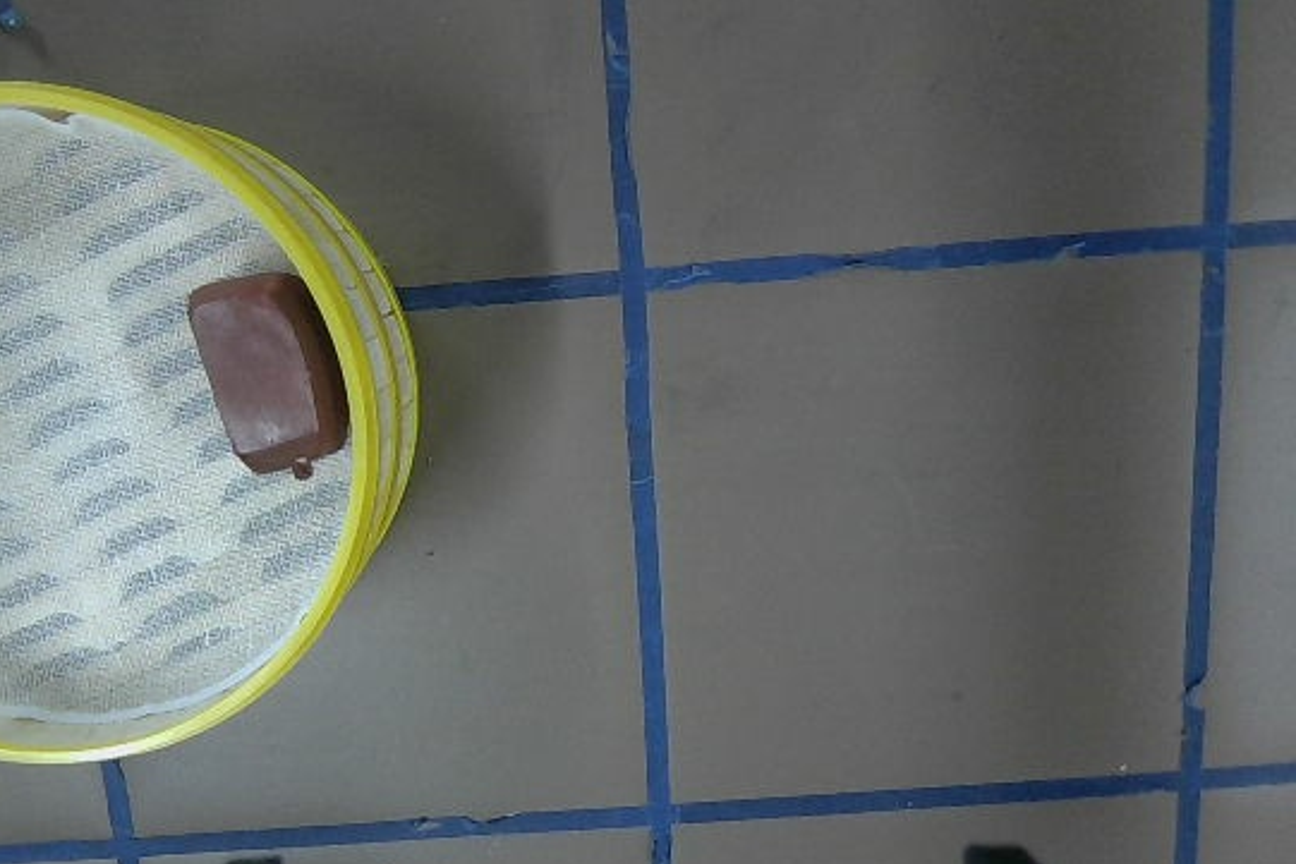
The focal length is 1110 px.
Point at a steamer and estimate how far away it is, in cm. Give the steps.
Position in the image: (377, 417)
Edges: (92, 92), (92, 759)
Size in the image = 759 − 92 = 667 px
Physical size ≈ 21.5 cm
Distance from the camera = focal length × physical size / size in the image = 1110 × 21.5 / 667 = 35.8 cm
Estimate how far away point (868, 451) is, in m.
0.47
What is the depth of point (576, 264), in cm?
45.6
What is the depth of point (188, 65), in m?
0.44
